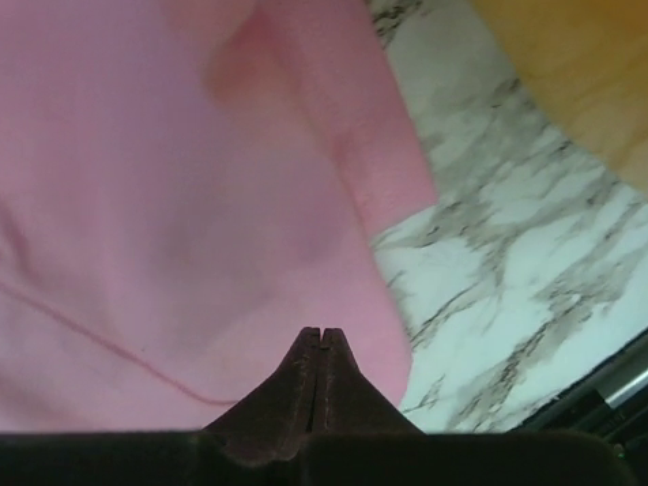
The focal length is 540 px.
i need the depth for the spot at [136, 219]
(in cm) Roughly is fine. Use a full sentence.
The spot at [136, 219] appears at a camera distance of 16 cm.

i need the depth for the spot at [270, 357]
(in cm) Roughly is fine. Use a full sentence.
The spot at [270, 357] appears at a camera distance of 19 cm.

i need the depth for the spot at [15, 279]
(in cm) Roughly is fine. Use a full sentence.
The spot at [15, 279] appears at a camera distance of 16 cm.

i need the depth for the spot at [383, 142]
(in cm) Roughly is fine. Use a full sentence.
The spot at [383, 142] appears at a camera distance of 16 cm.

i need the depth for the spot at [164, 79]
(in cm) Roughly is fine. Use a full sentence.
The spot at [164, 79] appears at a camera distance of 14 cm.

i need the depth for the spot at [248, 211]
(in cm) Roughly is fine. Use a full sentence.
The spot at [248, 211] appears at a camera distance of 16 cm.

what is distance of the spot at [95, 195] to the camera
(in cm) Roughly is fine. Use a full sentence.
From the lens, the spot at [95, 195] is about 15 cm away.

